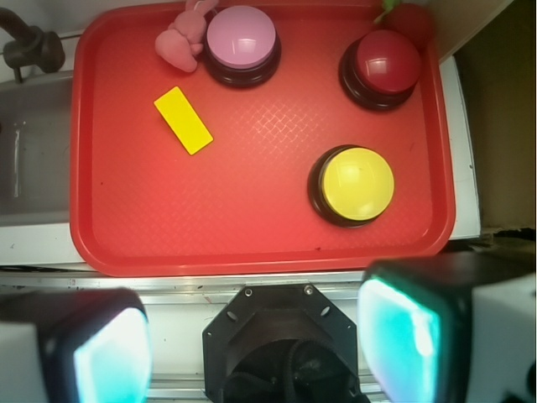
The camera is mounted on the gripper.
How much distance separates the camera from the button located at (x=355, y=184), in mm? Roughly 261 mm.
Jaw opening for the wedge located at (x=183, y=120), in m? My estimate is 0.031 m.
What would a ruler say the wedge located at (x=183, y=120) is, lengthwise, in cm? 6.5 cm end to end.
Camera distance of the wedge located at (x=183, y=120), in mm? I'd say 284 mm.
